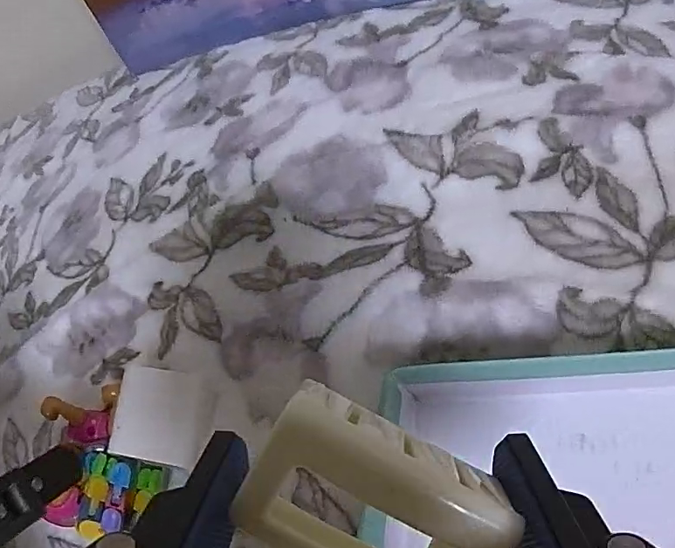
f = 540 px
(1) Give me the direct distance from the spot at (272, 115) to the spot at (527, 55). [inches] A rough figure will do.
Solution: 6
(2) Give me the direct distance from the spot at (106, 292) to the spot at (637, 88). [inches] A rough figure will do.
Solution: 12
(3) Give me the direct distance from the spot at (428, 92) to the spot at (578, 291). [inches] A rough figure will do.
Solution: 6
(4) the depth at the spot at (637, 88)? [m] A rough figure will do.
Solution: 0.24
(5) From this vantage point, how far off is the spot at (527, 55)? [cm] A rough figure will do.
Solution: 27
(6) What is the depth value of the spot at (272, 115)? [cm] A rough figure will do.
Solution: 33
